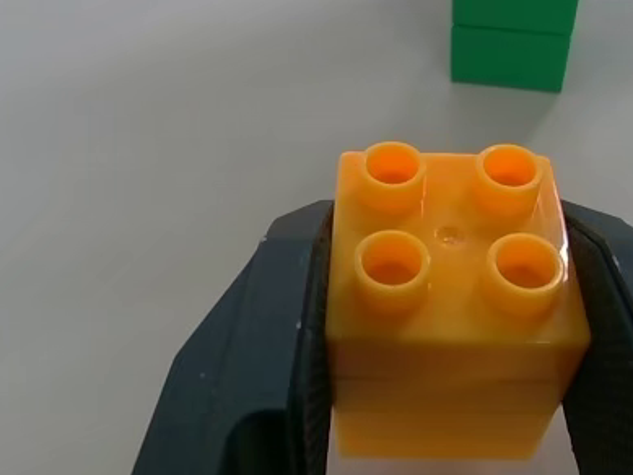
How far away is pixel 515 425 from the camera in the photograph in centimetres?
8.8

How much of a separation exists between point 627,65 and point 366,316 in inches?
5.43

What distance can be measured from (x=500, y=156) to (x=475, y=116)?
0.091m

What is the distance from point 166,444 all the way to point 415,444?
0.141 feet

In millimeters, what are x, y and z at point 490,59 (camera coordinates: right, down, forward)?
(48, -49, 169)

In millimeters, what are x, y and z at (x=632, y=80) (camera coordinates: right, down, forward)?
(88, -44, 167)

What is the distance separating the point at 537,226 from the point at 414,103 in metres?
0.101

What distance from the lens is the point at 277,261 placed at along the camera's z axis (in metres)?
0.077

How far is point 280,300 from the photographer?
7.1cm

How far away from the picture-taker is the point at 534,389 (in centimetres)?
8.1

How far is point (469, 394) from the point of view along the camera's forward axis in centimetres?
8.3

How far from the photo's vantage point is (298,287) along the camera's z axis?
0.072 meters

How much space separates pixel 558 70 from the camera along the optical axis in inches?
6.46

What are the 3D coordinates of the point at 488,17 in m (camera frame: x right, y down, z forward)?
(0.045, -0.058, 0.160)

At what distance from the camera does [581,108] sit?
0.164 metres

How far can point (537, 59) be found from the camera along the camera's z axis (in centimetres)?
16.4

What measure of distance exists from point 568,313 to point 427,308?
1.7 centimetres
